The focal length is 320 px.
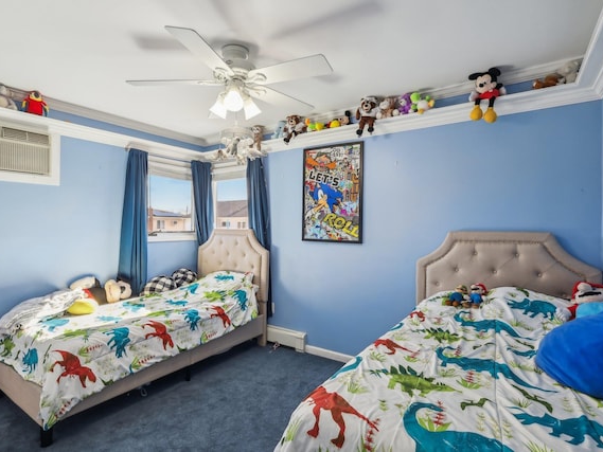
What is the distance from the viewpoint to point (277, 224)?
3683mm

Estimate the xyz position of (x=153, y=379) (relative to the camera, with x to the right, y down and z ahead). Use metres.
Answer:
(-1.17, 1.21, 2.45)

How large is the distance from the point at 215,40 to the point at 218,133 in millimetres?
2168

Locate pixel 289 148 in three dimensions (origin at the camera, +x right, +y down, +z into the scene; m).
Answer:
(-0.13, -0.87, 3.55)

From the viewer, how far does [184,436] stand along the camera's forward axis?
80.7 inches

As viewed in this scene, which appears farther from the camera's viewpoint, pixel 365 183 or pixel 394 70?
pixel 365 183

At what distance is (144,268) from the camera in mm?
3512

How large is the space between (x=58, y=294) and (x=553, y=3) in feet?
13.0

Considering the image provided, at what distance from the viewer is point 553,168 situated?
234cm

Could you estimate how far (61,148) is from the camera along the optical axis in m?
2.94

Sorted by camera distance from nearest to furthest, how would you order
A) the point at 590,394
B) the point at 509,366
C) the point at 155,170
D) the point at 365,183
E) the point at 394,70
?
the point at 590,394
the point at 509,366
the point at 394,70
the point at 365,183
the point at 155,170

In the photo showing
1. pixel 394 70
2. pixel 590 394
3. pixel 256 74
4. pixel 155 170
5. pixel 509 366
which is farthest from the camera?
pixel 155 170

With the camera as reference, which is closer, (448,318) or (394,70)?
(448,318)

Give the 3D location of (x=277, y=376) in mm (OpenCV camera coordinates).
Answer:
(-226, 1378, 2889)

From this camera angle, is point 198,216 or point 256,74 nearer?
point 256,74

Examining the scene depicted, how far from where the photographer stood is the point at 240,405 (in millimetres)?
2407

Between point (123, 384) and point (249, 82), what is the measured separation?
91.4 inches

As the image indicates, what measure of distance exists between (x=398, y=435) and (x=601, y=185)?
7.62 ft

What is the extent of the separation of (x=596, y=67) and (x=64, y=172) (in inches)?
165

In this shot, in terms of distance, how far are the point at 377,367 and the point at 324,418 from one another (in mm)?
400

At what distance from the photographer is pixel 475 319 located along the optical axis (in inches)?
78.3

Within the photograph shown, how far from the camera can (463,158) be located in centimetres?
265

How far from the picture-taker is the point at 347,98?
9.63 feet
